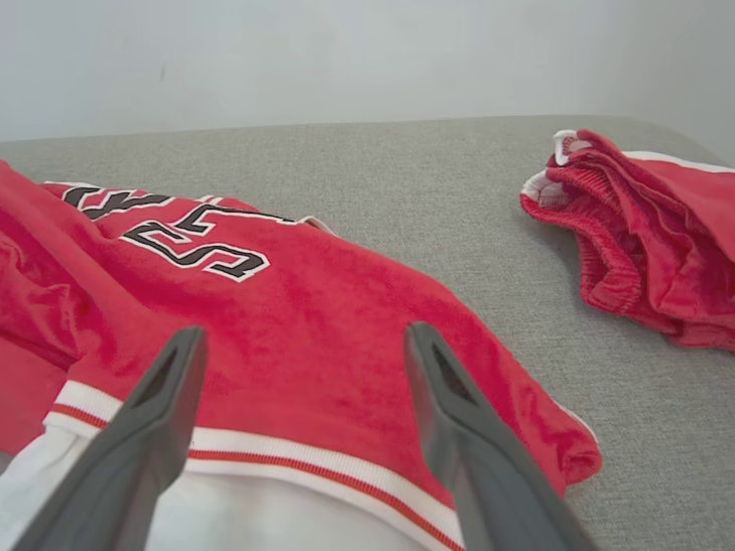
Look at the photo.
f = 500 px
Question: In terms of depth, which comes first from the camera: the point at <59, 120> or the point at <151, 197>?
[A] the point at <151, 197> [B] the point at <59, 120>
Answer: A

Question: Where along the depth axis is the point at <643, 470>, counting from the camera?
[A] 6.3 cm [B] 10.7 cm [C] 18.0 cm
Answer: C

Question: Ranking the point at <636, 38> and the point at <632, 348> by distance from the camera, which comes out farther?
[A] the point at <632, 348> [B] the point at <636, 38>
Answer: B

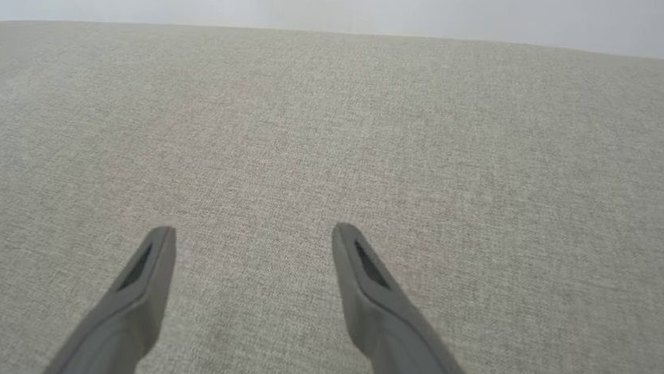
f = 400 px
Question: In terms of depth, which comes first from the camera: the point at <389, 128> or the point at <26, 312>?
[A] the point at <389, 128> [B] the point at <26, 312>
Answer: B

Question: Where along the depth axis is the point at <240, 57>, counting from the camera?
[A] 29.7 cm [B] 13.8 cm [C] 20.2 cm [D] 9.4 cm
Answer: A

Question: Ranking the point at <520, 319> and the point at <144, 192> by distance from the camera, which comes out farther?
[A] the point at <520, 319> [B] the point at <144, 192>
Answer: B

